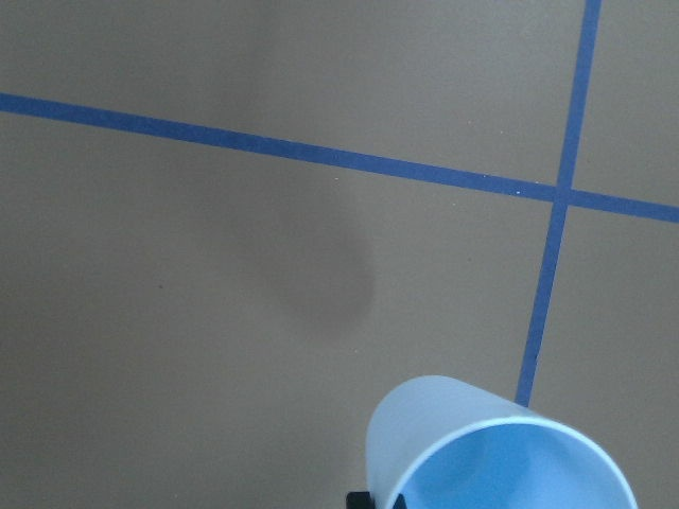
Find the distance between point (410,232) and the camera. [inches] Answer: approx. 11.9 inches
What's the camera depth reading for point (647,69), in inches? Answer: approx. 12.0 inches
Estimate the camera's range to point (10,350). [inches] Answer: approx. 11.3 inches
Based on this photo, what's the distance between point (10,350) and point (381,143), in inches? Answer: approx. 9.9 inches
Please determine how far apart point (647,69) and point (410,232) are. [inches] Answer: approx. 7.1 inches
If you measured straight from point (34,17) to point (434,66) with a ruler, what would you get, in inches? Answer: approx. 8.9 inches
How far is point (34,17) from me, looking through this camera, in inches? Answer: approx. 10.7 inches
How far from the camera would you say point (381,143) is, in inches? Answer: approx. 11.6 inches
